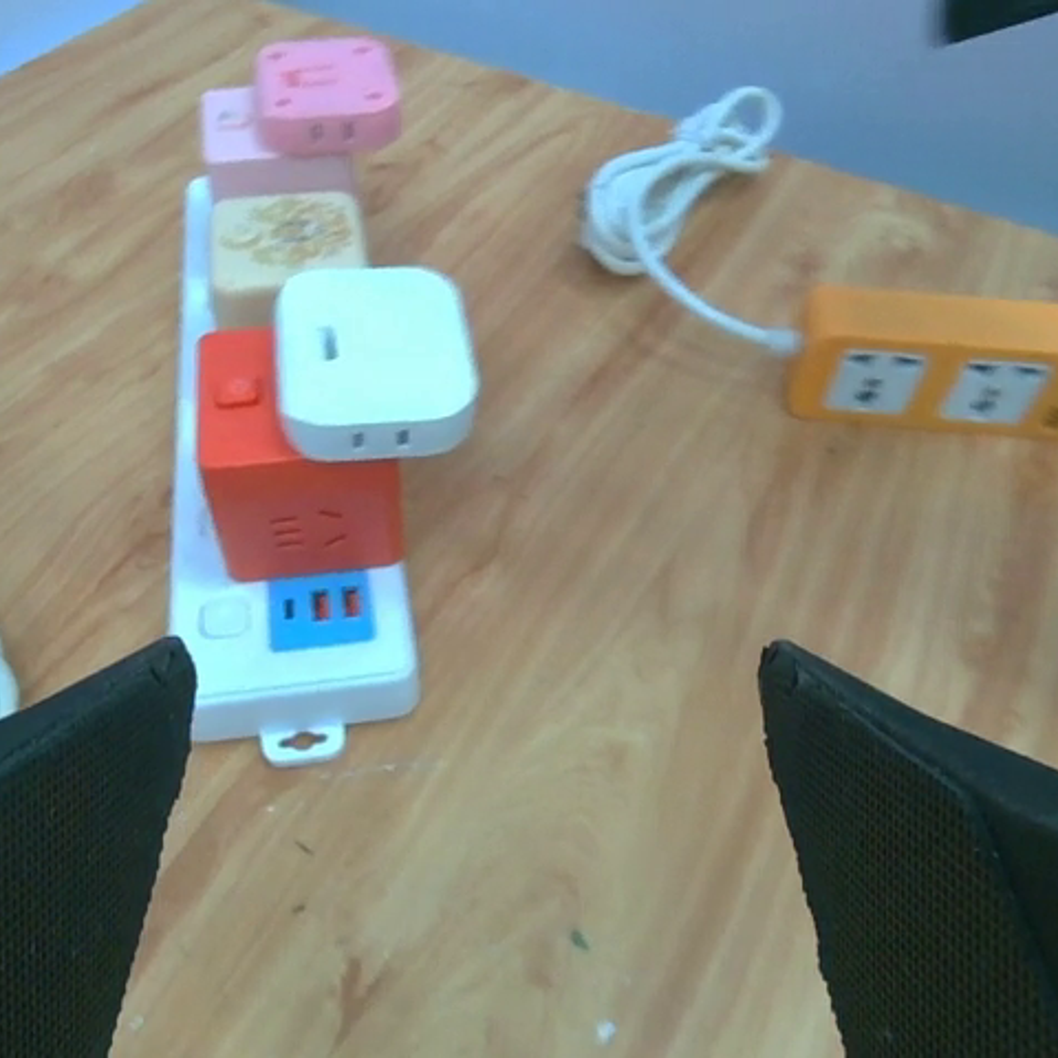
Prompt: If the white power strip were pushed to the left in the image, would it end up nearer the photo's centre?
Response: no

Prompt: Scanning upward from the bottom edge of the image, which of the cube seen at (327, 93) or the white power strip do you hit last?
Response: the cube

